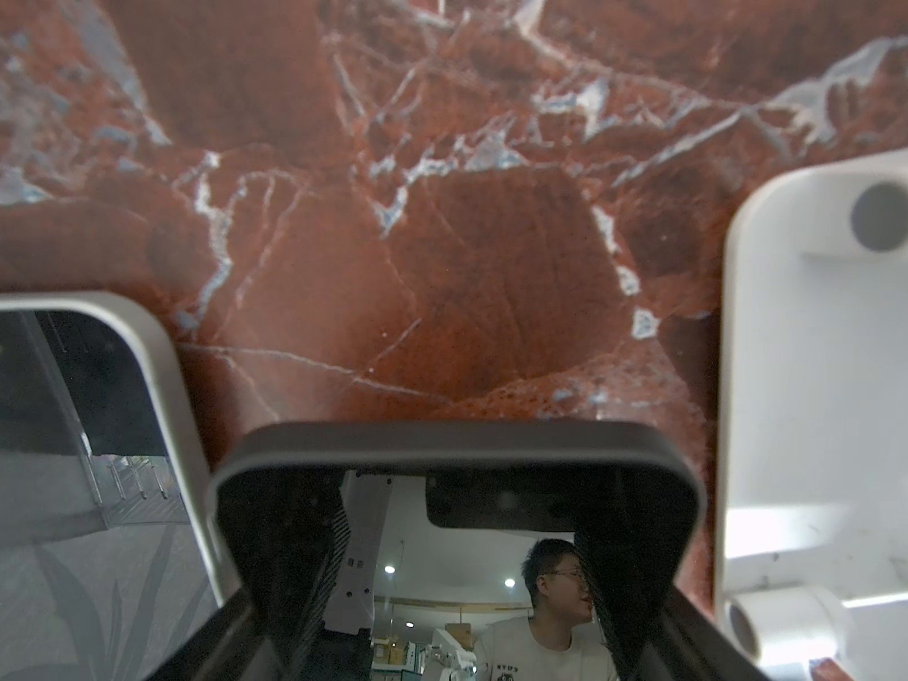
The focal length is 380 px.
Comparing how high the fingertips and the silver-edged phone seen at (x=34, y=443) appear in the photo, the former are lower.
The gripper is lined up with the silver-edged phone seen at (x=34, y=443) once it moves 8.5 cm left and 3.6 cm up.
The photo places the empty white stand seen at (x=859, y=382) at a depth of 7.2 cm.
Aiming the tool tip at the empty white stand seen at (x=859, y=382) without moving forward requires 7.6 cm right and 4.8 cm up.
